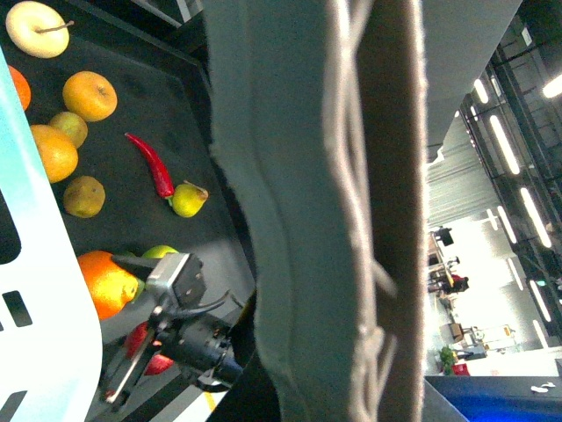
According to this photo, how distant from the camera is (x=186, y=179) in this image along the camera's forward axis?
2.723 feet

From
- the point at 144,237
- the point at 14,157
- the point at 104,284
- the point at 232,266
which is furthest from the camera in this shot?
the point at 232,266

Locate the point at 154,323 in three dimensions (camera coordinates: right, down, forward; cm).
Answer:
(-14.9, 12.8, 41.1)

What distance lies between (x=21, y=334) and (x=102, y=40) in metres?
0.691

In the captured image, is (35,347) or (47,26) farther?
(47,26)

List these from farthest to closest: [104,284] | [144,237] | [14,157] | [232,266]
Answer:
[232,266], [144,237], [104,284], [14,157]

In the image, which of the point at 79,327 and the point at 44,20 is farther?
the point at 44,20

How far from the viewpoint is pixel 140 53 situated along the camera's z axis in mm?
791

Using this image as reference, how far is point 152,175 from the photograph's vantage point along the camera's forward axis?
72.7 centimetres

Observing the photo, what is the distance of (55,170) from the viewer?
18.70 inches

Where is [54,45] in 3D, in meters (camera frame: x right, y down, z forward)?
(-0.361, -0.271, 0.555)

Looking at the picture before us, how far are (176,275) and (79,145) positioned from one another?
1.006 feet

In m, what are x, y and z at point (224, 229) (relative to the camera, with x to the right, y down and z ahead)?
(-0.143, 0.039, 0.893)

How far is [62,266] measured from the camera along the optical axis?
0.199 meters

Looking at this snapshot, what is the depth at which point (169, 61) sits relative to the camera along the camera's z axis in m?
0.867

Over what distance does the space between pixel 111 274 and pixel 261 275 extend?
435 mm

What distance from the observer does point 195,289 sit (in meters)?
0.438

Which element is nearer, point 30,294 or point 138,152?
point 30,294

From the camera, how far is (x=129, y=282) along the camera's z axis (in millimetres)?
467

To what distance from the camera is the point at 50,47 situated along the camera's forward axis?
552 mm

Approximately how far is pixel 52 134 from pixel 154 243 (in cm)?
26.1

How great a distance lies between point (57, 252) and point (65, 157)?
0.344 m

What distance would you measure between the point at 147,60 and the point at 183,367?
0.706m
